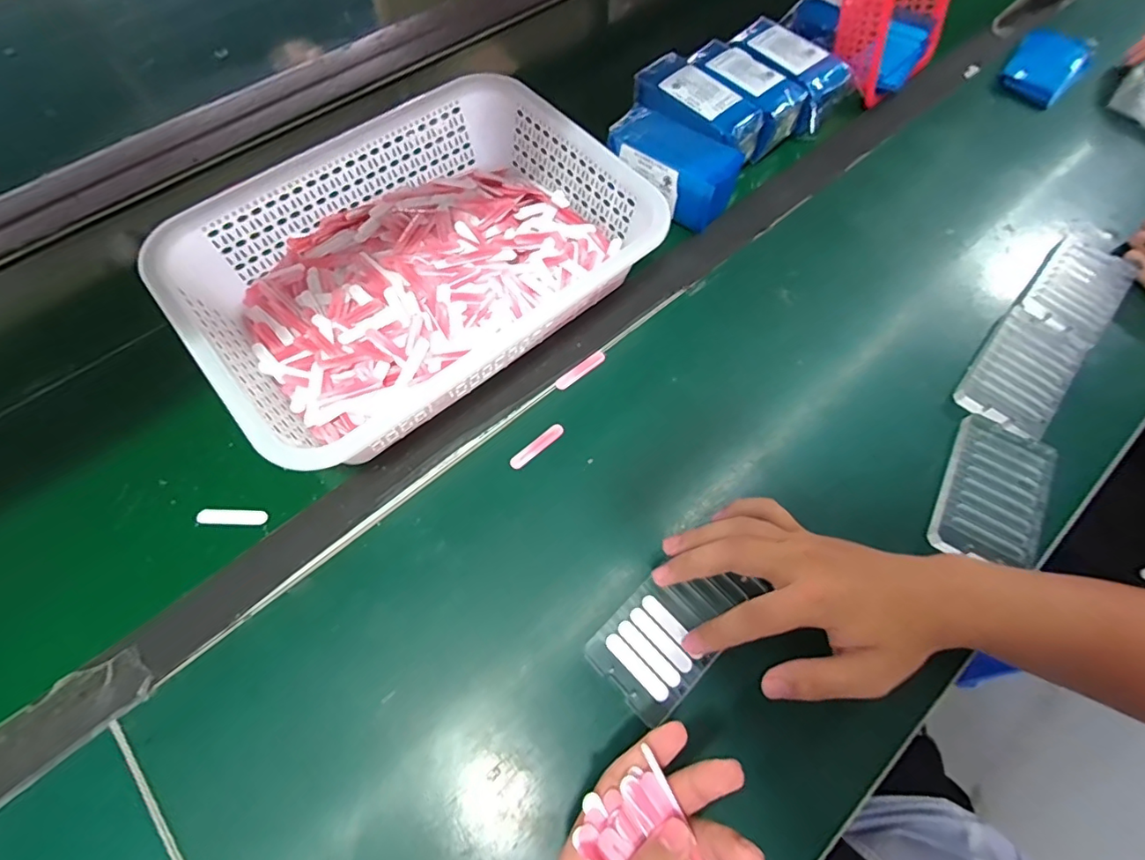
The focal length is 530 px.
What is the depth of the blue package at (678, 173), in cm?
52.1
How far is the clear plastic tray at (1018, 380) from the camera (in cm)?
45.6
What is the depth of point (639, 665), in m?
0.345
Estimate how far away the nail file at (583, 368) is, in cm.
45.0
